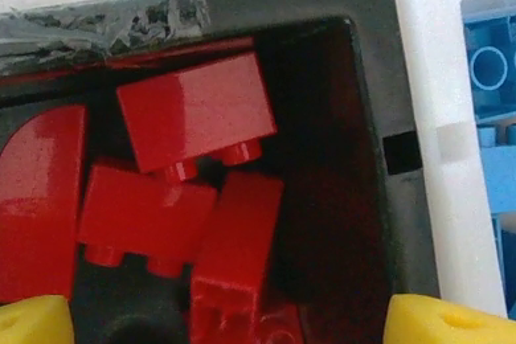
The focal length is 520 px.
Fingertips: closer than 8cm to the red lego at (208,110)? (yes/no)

Yes.

